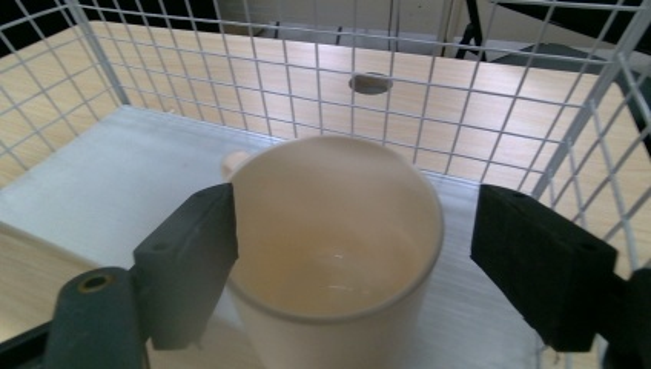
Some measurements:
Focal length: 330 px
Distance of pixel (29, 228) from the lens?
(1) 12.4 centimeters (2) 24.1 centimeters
2
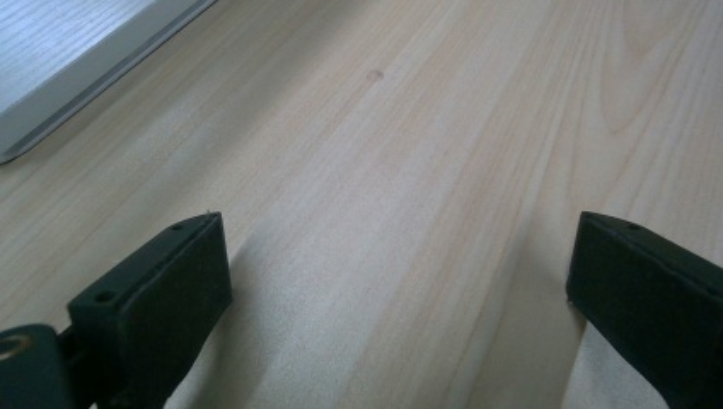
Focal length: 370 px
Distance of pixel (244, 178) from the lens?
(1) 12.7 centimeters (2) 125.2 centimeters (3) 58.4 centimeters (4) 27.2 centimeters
1
